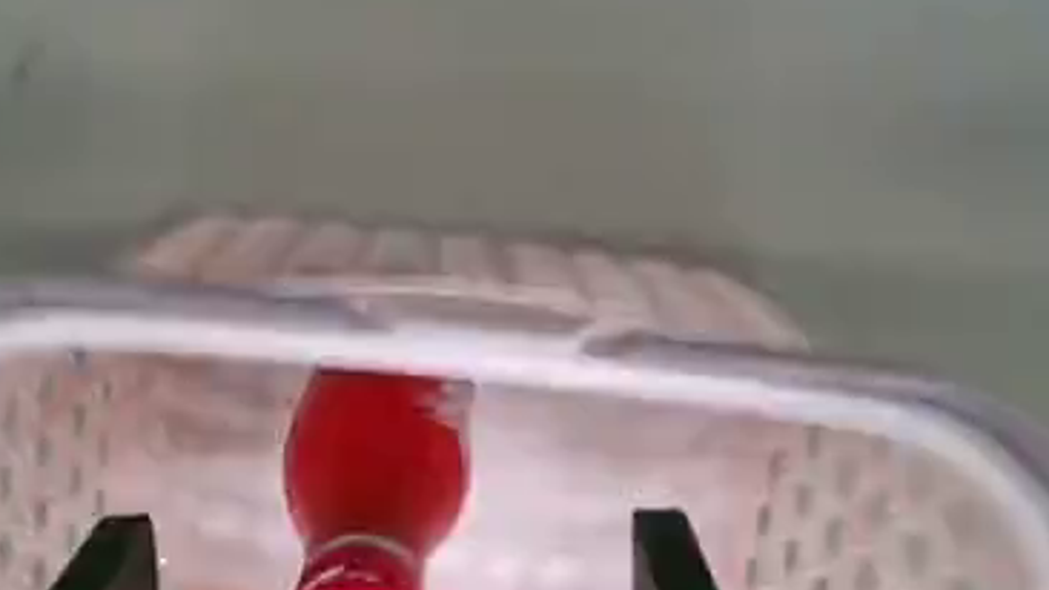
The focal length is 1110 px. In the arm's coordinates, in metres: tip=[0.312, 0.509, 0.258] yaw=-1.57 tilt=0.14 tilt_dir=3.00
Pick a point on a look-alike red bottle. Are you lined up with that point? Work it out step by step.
Look-alike red bottle: at (379, 462)
Where the gripper would land: (454, 129)
Offset right in the picture ~ -0.017 m
Offset up in the picture ~ -0.064 m
Picture right, in the arm's axes = (cos(yaw), sin(yaw)) = (cos(-1.57), sin(-1.57)) = (0.001, -1.000)
Picture up, in the arm's axes = (-sin(yaw), cos(yaw)) = (1.000, 0.001)
Move = offset right * picture right + offset up * picture up = -0.017 * (0.001, -1.000) + (-0.064) * (1.000, 0.001) = (-0.064, 0.017) m
Target = tip + move = (0.312, 0.509) + (-0.064, 0.017) = (0.248, 0.526) m
Length of the move = sqrt((-0.064)**2 + 0.017**2) = 0.066 m
Lined up (within 0.02 m)? 0.066 >= 0.02, so no
